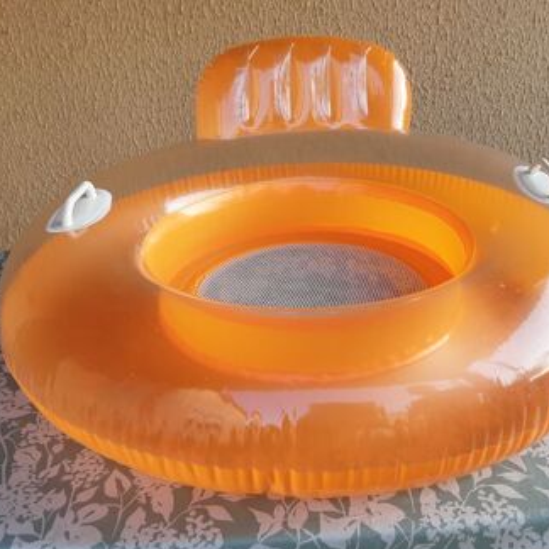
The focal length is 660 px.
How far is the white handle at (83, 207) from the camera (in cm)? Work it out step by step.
Edges: (92, 182), (48, 233)
Physical size ~ 9.2 cm
Apparent size = sqrt((92 - 48)**2 + (233 - 182)**2) = 67 px
Depth = focal length * physical size / apparent size = 660 * 9.2 / 67 = 90.6 cm
